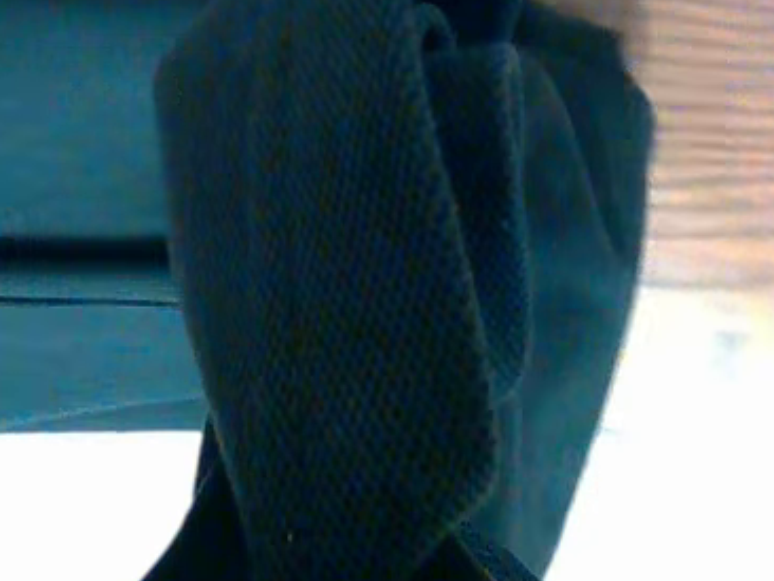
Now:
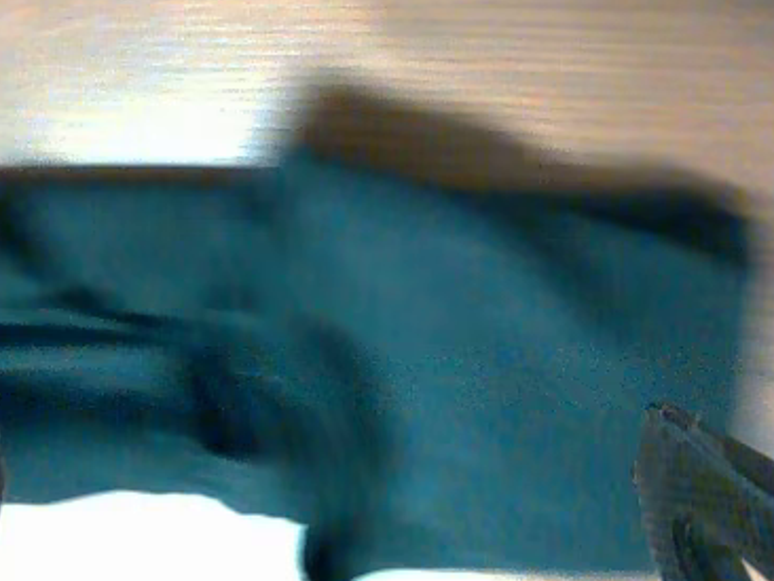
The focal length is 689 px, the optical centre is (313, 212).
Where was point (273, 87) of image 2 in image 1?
out of view
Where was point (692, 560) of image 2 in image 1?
on the gripper
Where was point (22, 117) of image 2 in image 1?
out of view
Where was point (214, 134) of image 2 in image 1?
out of view
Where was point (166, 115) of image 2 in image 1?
out of view
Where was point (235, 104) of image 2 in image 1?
out of view
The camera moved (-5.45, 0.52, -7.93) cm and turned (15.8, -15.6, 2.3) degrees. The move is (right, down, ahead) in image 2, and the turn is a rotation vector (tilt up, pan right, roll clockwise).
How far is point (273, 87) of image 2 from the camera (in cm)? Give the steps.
Same point in image 1: out of view, so can't triangulate
Estimated depth ≈ 23.1 cm
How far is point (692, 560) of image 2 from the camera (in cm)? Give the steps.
Same point in image 1: it moves with the camera, so can't triangulate
Estimated depth ≈ 8.2 cm
